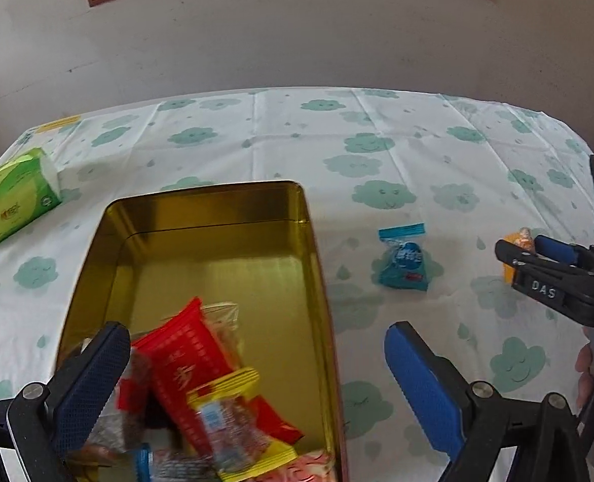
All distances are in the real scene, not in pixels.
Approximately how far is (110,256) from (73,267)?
63mm

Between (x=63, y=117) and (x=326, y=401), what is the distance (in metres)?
1.533

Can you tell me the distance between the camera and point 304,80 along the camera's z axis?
3.497ft

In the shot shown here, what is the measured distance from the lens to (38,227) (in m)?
0.285

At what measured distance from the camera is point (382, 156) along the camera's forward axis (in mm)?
362

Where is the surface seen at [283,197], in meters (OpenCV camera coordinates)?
(-0.012, -0.037, 0.262)

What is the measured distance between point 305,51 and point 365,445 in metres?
1.152

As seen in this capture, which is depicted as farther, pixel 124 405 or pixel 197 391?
pixel 197 391

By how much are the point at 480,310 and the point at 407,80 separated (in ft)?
3.674

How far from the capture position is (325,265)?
262mm

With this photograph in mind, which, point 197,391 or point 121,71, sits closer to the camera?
point 197,391

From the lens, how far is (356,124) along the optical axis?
0.411 metres

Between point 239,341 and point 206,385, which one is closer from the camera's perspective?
point 206,385

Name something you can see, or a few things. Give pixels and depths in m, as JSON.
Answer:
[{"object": "green tissue pack", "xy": [14, 203], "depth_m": 0.261}, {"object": "blue snack packet", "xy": [404, 258], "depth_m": 0.238}, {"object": "red packet", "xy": [189, 362], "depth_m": 0.163}, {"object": "gold tin", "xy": [209, 241], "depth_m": 0.273}]

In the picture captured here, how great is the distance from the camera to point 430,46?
3.133 ft

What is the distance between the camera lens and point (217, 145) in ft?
1.240

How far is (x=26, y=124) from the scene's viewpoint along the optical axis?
103.1cm

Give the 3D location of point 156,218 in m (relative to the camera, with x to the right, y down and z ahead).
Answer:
(-0.126, -0.020, 0.261)
